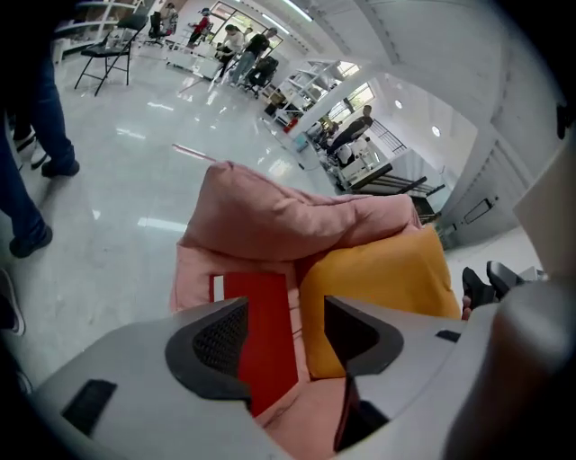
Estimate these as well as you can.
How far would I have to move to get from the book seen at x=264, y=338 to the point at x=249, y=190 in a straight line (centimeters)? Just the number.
28.5
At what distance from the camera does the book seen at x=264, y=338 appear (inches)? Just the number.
9.3
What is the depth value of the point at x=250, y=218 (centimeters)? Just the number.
21.5
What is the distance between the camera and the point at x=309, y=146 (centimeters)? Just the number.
251.6
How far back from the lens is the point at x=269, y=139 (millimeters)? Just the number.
1938
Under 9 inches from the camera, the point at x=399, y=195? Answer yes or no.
No.
